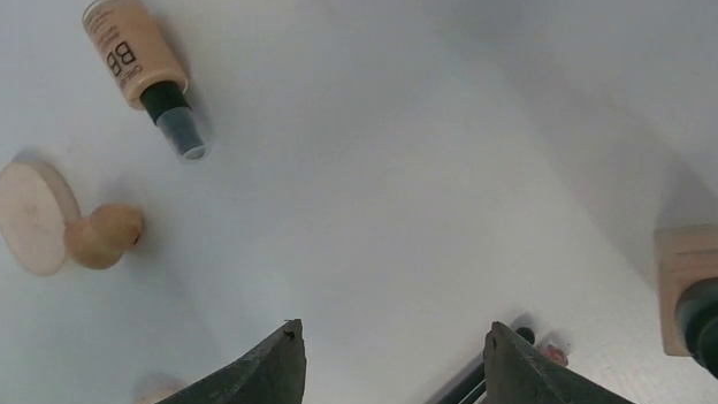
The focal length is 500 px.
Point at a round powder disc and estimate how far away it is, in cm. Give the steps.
Pixel: (35, 204)
Endpoints: (11, 163), (62, 263)
Size in the image = sqrt((62 - 11)**2 + (263 - 163)**2) = 112 px
Actual size ~ 8.5 cm
Depth = focal length * actual size / size in the image = 500 * 8.5 / 112 = 37.9 cm
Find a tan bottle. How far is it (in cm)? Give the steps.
Pixel: (120, 24)
Endpoints: (123, 94), (177, 62)
Size in the image = sqrt((177 - 123)**2 + (94 - 62)**2) = 63 px
Actual size ~ 3.4 cm
Depth = focal length * actual size / size in the image = 500 * 3.4 / 63 = 27.0 cm
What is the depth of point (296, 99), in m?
0.267
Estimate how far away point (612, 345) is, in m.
0.229
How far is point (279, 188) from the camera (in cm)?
28.6
